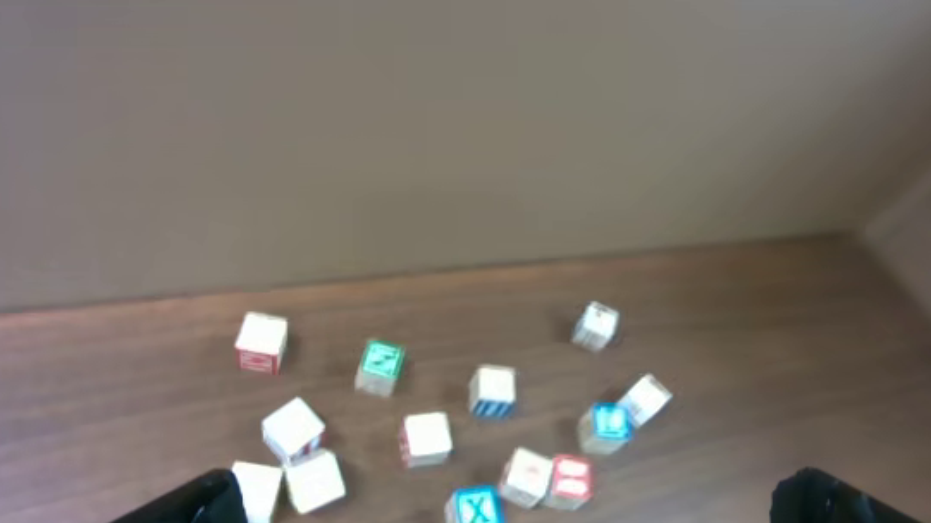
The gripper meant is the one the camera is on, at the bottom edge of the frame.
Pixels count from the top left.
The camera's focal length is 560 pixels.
Input: which one closer to gripper, the pale wooden cube at <314, 473> or the airplane cube at <264, 332>?
Output: pale wooden cube
